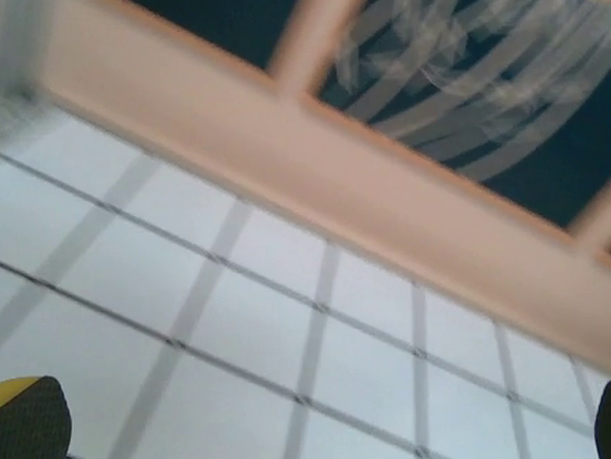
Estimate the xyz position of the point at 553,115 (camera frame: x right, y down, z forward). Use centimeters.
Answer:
(23.4, -10.7, 50.3)

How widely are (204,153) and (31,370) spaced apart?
0.976 feet

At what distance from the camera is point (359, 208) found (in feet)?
1.910

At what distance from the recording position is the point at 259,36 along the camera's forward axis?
506 millimetres

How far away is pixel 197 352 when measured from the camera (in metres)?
0.394

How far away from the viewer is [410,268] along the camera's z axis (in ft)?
1.960

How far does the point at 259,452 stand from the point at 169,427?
5.9 cm

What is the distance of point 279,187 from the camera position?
58.1cm

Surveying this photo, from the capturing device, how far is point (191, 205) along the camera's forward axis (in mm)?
510

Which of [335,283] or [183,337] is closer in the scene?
[183,337]

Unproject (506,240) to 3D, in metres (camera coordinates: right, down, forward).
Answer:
(0.213, 0.012, 0.573)

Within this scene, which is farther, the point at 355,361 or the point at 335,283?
the point at 335,283

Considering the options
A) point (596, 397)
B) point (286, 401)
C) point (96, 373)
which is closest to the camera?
point (96, 373)

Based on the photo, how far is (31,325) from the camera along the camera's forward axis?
1.158ft

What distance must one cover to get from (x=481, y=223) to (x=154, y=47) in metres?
0.374

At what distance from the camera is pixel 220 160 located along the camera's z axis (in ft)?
1.886

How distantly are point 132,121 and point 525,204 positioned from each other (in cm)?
41.5

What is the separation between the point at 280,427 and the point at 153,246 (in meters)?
0.177

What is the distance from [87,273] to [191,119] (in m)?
0.218

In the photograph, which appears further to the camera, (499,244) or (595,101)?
(499,244)

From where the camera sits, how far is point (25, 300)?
364mm

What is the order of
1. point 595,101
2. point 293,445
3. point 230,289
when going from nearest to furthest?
1. point 293,445
2. point 230,289
3. point 595,101

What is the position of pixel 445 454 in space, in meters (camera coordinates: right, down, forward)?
(0.107, 0.171, 0.422)
